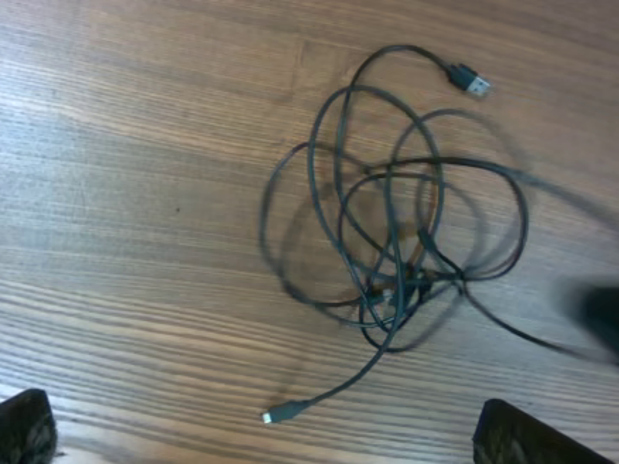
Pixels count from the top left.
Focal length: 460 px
offset to the small plug at (465,78), gripper frame: 16 cm to the right, then 4 cm up, then 32 cm forward
